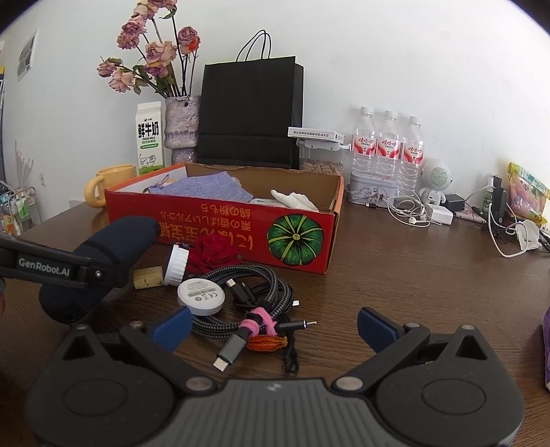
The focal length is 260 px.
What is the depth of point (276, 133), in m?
0.547
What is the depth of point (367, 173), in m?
0.564
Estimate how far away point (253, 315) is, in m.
0.173
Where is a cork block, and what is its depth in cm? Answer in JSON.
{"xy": [148, 276], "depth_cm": 23.3}
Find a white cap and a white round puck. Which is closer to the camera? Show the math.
White cap: pixel (175, 264), depth: about 22.6 cm
White round puck: pixel (201, 295), depth: about 20.3 cm
Compare the depths: 20.3 < 22.6
Closer: white round puck
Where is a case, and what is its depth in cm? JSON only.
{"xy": [113, 240], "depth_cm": 19.6}
